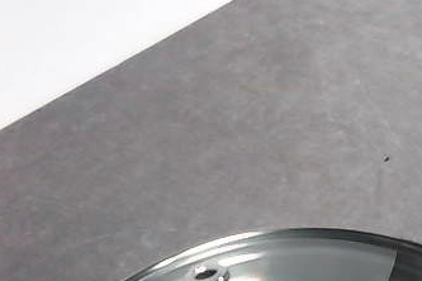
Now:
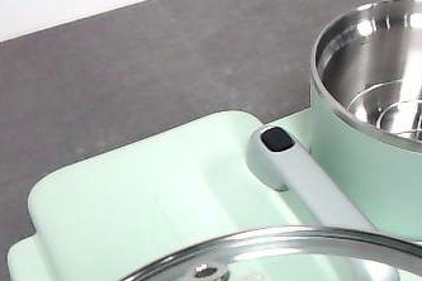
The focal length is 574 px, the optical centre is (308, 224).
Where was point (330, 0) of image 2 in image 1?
[75, 185]
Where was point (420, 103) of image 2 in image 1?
out of view
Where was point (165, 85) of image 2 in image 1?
out of view
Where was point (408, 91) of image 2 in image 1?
out of view
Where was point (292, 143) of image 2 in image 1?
out of view
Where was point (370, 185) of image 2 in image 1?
out of view
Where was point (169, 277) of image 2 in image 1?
moved
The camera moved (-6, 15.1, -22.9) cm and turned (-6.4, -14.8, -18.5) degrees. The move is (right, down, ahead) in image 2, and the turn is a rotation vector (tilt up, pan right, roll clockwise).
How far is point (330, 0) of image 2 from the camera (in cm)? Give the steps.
In image 1: (75, 185)
Lens distortion: small
Without the rotation = (75, 185) rotated by (6.4, 14.8, 18.5) degrees = (262, 79)
Parallax in y = 79 - 0 = 79 px
Pixels from centre = 79 - 224 = -145 px
Depth = (focal length * move down - pixels from centre * move ahead) / parallax = (574 * 15.1 - (-145) * (-22.9)) / 79 = (8667.4 - 3320.5) / 79 = 5346.9 / 79 = 67.7 cm
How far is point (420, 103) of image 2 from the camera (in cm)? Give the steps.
In image 1: out of view, so can't triangulate
Depth by eye ~ 43.0 cm
